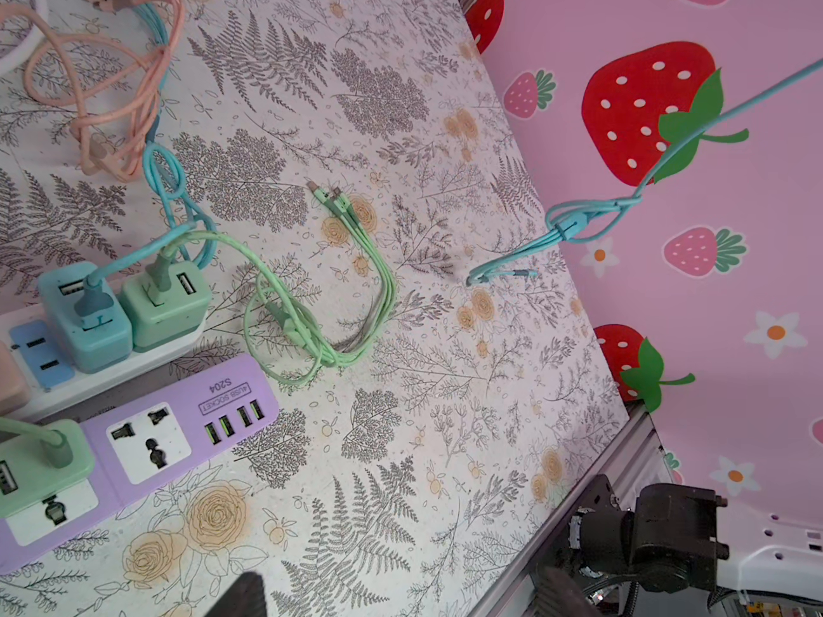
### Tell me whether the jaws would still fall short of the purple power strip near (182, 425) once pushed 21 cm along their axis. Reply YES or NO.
NO

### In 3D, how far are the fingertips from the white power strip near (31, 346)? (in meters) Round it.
Around 0.24 m

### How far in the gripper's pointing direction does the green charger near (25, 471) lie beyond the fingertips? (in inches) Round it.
Around 3 in

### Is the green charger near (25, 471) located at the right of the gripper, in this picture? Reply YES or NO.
NO

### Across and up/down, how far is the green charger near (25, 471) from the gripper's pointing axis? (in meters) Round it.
Left by 0.16 m, then down by 0.03 m

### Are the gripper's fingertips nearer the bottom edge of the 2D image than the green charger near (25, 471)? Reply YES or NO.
YES

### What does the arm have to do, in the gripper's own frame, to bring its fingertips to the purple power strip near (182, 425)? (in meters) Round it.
Left by 0.13 m, then down by 0.07 m, then forward by 0.15 m

